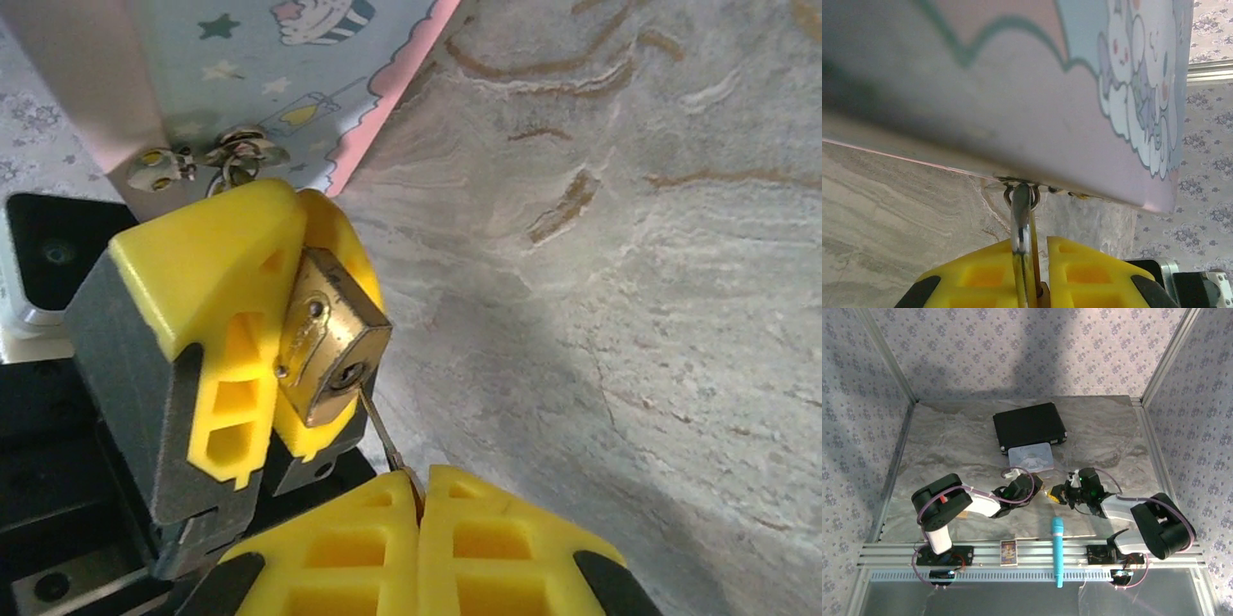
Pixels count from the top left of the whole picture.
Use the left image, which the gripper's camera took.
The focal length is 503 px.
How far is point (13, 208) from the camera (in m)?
0.153
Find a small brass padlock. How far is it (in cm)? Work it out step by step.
Pixel: (328, 336)
Opposite edges: (308, 426), (351, 276)
Size in the image = √((351 - 308)² + (426 - 276)²) = 156 px
Actual size ≈ 3.3 cm
Depth = focal length × actual size / size in the image = 503 × 3.3 / 156 = 10.6 cm
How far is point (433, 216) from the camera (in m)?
0.150
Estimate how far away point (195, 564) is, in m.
0.115
